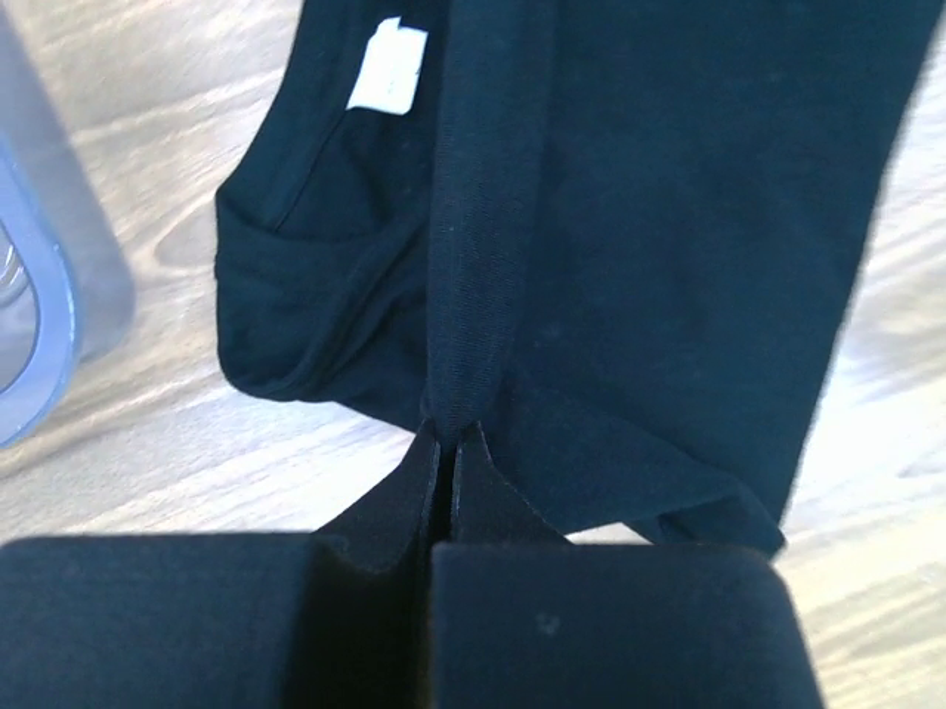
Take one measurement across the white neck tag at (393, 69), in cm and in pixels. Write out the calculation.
Real size ≈ 2.2 cm
Opposite edges: (363, 59), (418, 78)
Apparent size = √((418 - 363)² + (78 - 59)²) = 58 px
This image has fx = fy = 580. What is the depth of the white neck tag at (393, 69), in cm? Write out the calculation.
Depth = focal length × real size / apparent size = 580 × 2.2 / 58 = 22.0 cm
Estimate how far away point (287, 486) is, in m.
0.252
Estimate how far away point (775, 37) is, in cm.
22.8
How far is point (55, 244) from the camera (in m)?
0.152
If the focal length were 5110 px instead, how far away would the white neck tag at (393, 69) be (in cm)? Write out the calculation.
Depth = focal length × real size / apparent size = 5110 × 2.2 / 58 = 193.8 cm
